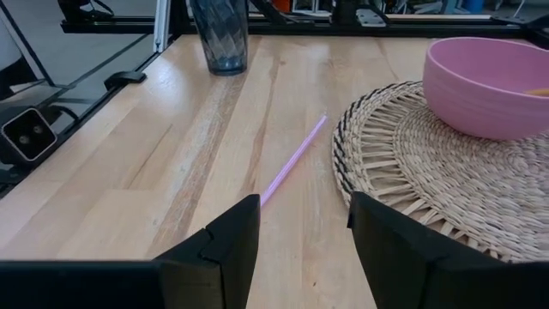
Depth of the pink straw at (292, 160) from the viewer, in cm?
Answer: 28.7
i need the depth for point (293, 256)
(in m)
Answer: 0.208
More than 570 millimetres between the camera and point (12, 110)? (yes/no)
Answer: No
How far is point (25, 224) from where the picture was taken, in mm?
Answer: 234
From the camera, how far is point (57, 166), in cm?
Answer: 28.9
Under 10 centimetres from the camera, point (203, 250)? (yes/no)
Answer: Yes
